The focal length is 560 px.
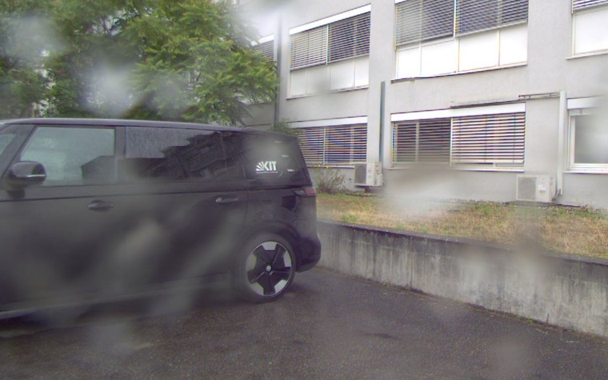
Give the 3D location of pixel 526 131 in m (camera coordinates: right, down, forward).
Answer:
(4.70, -1.19, 11.36)

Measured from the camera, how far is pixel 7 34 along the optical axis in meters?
16.3

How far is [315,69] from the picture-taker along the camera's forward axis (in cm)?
1803

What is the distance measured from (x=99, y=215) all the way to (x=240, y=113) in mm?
16714

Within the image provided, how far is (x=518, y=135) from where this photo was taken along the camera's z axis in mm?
11666

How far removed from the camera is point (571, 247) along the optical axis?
5416 mm

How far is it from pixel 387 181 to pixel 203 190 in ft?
31.5

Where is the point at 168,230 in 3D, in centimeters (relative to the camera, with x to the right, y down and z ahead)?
(-128, 37, 571)

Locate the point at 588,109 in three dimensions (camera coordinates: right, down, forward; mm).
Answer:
(5506, -1502, 10246)

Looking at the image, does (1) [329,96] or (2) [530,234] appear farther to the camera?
(1) [329,96]

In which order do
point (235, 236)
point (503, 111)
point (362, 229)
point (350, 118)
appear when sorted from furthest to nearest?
point (350, 118)
point (503, 111)
point (362, 229)
point (235, 236)

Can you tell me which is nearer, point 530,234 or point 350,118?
point 530,234

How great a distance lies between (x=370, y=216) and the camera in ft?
26.7

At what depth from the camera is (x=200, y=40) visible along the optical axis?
55.0ft

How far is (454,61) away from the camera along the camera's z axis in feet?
43.3

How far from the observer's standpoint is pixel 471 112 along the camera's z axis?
41.5 feet

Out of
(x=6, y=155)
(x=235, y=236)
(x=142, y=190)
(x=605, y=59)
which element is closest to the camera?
(x=6, y=155)

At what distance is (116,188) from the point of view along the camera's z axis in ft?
18.0

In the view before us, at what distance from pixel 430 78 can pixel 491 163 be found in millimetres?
2709

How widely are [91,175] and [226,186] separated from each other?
134 centimetres

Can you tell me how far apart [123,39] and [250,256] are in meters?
13.3

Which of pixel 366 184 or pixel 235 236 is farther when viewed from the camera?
pixel 366 184

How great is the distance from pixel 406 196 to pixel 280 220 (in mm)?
7260
